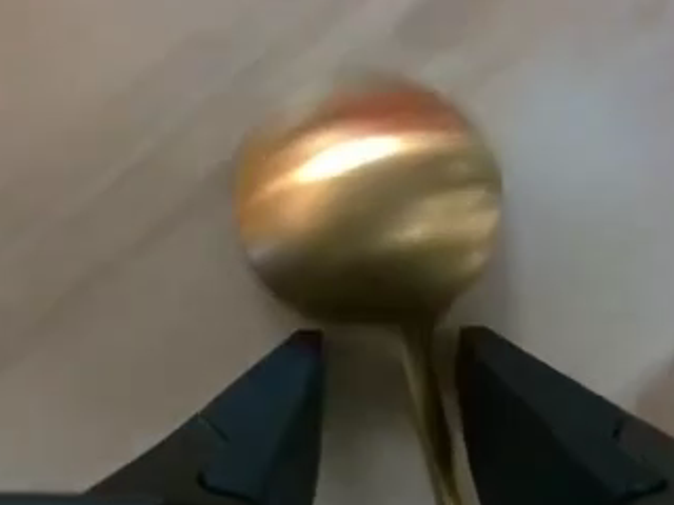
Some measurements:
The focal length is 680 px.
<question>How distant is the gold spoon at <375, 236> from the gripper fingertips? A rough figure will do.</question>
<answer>2 cm</answer>
